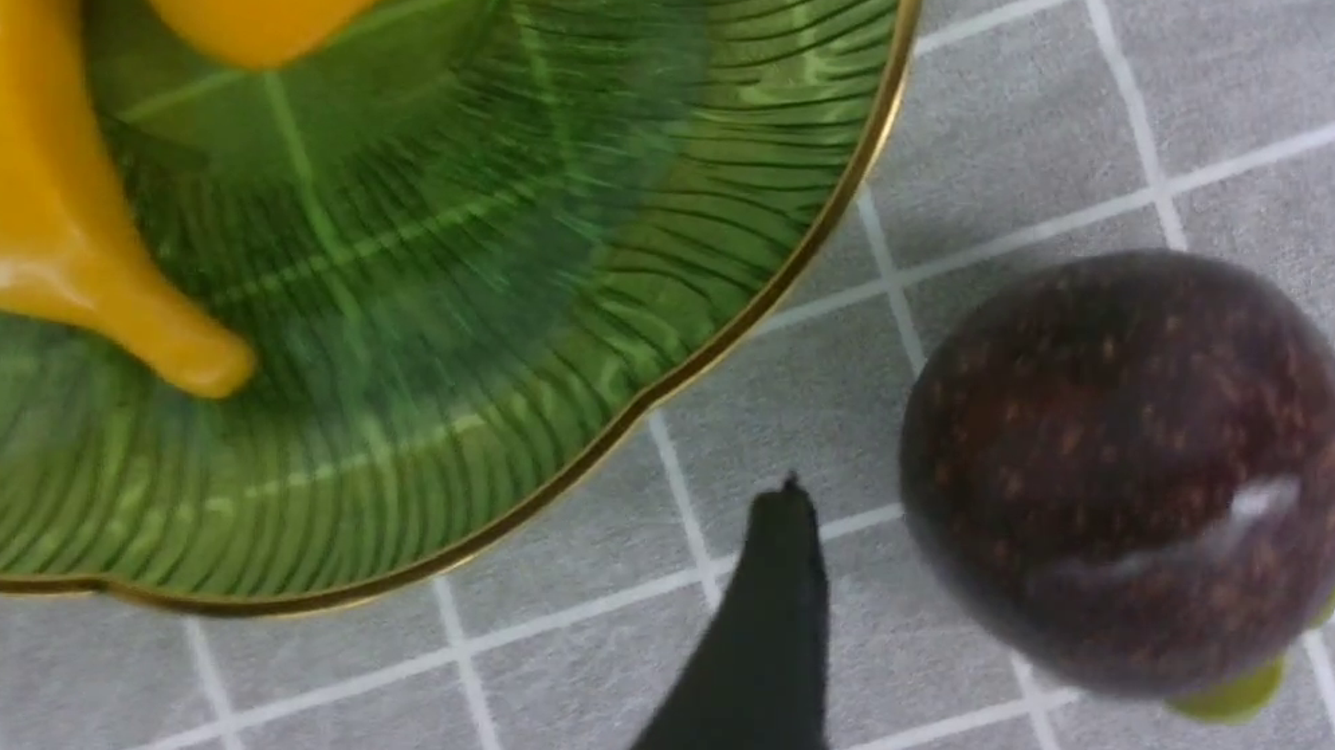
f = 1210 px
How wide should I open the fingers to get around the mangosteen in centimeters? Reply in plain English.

6.0cm

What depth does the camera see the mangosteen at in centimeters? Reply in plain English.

The mangosteen sits about 15.5cm away.

